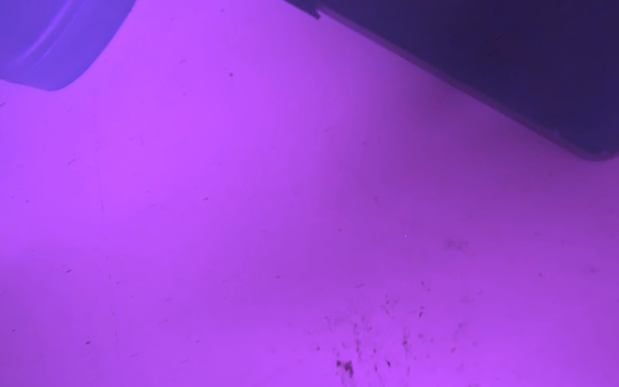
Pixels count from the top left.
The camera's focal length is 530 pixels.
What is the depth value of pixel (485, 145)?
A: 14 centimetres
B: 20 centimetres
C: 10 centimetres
A
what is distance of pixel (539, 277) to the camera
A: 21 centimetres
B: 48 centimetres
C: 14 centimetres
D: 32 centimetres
C
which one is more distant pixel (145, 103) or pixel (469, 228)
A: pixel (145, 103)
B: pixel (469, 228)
A
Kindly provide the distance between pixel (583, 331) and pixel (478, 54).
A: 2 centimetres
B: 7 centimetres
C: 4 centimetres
B
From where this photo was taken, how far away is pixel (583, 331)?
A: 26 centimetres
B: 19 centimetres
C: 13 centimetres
C
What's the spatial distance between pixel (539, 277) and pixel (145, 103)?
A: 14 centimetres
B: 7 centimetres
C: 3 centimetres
A
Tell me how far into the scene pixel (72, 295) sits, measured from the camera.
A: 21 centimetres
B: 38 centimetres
A
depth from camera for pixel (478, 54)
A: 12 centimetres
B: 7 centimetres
A
